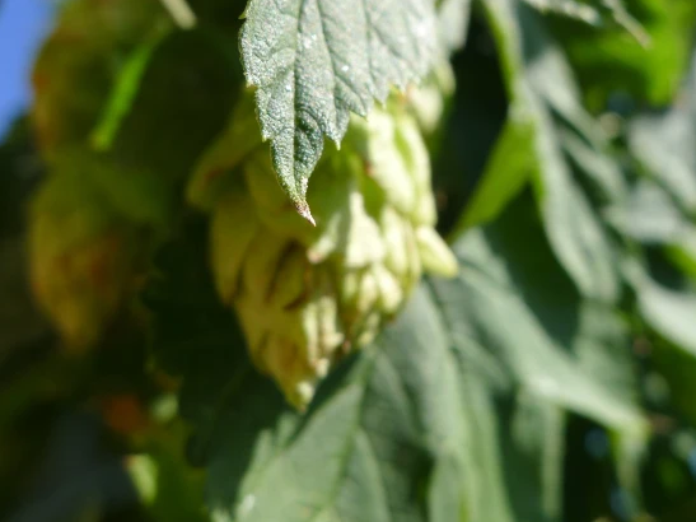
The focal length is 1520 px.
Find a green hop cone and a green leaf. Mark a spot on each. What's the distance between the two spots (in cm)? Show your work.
Green hop cone: pixel (327, 257), depth: about 17.7 cm
Green leaf: pixel (549, 139), depth: about 22.4 cm
Gap across the image: about 3.4 cm
Depth gap = 22.4 - 17.7 = 4.7 cm
Total distance = sqrt(gap across the image^2 + depth gap^2) = sqrt(3.4^2 + 4.7^2) = 5.8 cm
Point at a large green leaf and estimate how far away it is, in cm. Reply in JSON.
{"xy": [398, 429], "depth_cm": 20.1}
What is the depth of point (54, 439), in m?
0.284
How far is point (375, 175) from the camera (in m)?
0.180
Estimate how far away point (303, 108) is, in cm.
15.1
